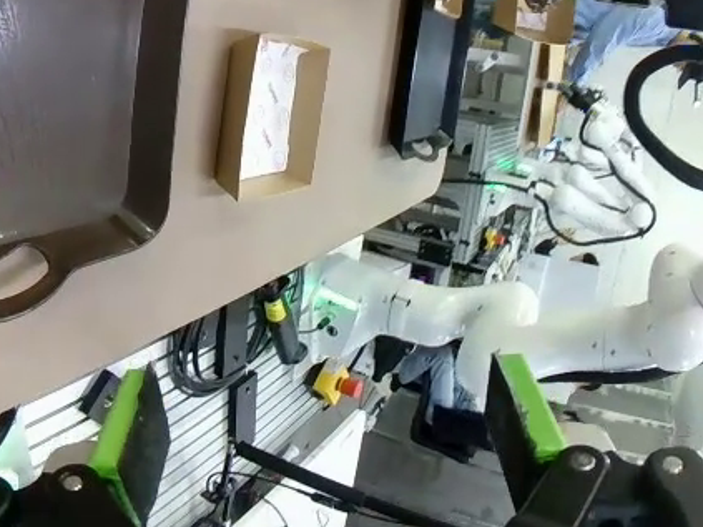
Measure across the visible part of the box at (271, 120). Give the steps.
True size ≈ 15.3 cm
Opposite edges: (262, 196), (282, 34)
Size in the image = √((282 - 262)² + (196 - 34)²) = 163 px
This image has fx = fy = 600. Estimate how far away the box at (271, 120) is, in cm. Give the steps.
Depth = focal length × true size / size in the image = 600 × 15.3 / 163 = 56.3 cm
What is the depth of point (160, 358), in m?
0.720
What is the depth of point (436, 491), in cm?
388.0
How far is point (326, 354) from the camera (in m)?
1.149
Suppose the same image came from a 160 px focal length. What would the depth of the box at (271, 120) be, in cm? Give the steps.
Depth = focal length × true size / size in the image = 160 × 15.3 / 163 = 15.0 cm
